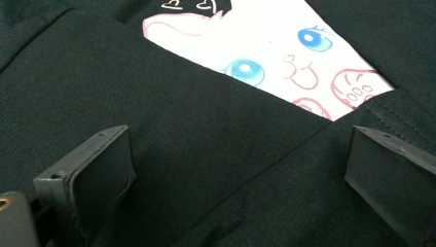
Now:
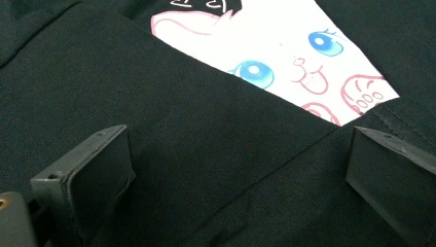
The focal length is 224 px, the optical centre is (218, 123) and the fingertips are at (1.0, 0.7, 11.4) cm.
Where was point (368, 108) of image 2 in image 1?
[358, 101]
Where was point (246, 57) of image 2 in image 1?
[237, 56]
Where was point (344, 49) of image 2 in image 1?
[333, 45]
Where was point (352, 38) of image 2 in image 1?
[340, 33]
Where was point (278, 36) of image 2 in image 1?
[267, 34]
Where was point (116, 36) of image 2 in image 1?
[109, 40]
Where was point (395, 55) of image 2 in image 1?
[384, 48]
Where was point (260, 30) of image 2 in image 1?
[250, 29]
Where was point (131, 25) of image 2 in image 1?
[123, 29]
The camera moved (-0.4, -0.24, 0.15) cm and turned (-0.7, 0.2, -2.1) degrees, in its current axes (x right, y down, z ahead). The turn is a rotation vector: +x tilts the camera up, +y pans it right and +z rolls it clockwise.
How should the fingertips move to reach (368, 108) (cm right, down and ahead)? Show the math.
Match in image 1: (358, 101)
Lens distortion: small
Without the rotation = (358, 101) rotated by (0.7, -0.2, 2.1) degrees = (358, 103)
Parallax in x = 358 - 368 = -10 px
Pixels from centre = 358 - 218 = 140 px
Depth = (focal length × move right - pixels from centre × move ahead) / parallax = (224 × (-0.4) - 140 × 0.15) / (-10) = (-89.6 - 21) / (-10) = -110.6 / (-10) = 11.1 cm
Right of the camera = (x - centre x) × depth / focal length = (368 - 218) × 11.1 / 224 = 7.4 cm
Down from the camera = (y - centre y) × depth / focal length = (108 - 123) × 11.1 / 224 = -0.7 cm
From the fingertips = (right, down, depth) - fingertips = (7.4, -0.7, 11.1) - (1.0, 0.7, 11.4) = (6.4, -1.4, -0.3) cm
Between the fingers? no
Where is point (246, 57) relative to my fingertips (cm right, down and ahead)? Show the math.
Match in image 1: (237, 56)
Lens distortion: small
Without the rotation = (237, 56) rotated by (0.7, -0.2, 2.1) degrees = (239, 54)
Parallax in x = 239 - 246 = -7 px, too small to triangulate
Depth by eye ≈ 12.7 cm
Right of the camera = (x - centre x) × depth / focal length = (246 - 218) × 12.7 / 224 = 1.6 cm
Down from the camera = (y - centre y) × depth / focal length = (57 - 123) × 12.7 / 224 = -3.7 cm
From the fingertips = (right, down, depth) - fingertips = (1.6, -3.7, 12.7) - (1.0, 0.7, 11.4) = (0.6, -4.4, 1.3) cm
Between the fingers? no
